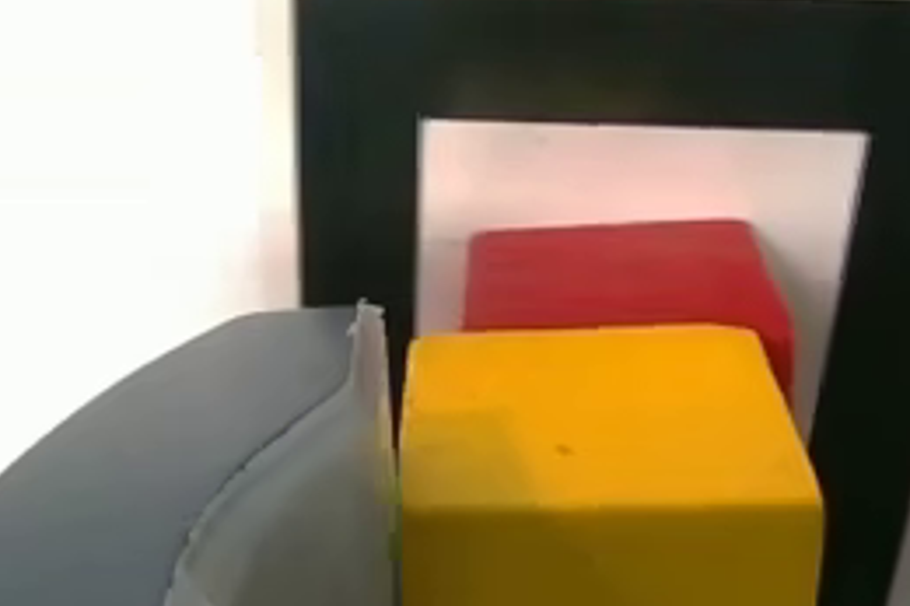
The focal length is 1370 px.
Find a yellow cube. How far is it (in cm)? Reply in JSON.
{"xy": [610, 527], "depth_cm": 12.9}
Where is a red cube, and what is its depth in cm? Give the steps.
Position in the image: (649, 271)
Opposite edges: (472, 249), (784, 313)
Apparent size = √((784 - 472)² + (313 - 249)²) = 318 px
Actual size ≈ 4.4 cm
Distance = focal length · actual size / apparent size = 1370 · 4.4 / 318 = 19.0 cm
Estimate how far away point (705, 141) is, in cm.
19.0
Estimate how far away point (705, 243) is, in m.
0.19
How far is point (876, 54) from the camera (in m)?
0.18
